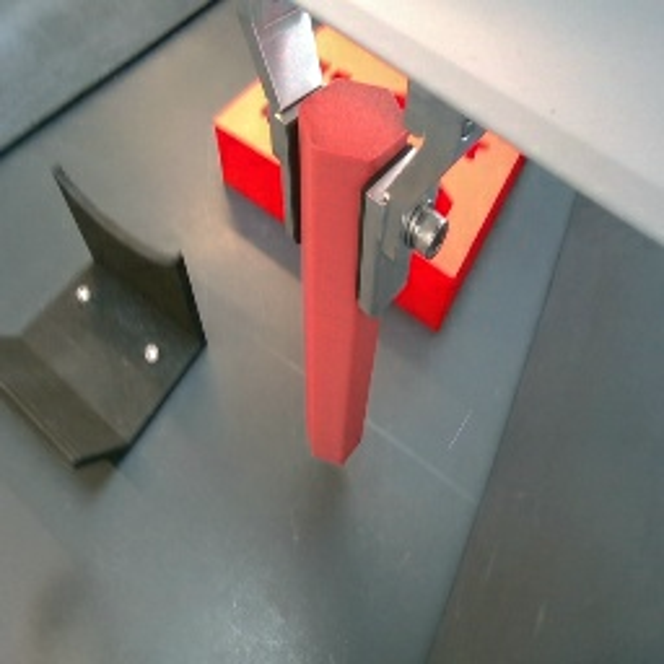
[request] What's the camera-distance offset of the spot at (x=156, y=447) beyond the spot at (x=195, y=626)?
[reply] By about 45 millimetres.
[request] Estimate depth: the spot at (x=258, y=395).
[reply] Somewhere near 288 millimetres.
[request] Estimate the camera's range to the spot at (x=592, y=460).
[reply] That's 216 millimetres.
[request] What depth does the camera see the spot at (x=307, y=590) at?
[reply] Looks like 233 millimetres.
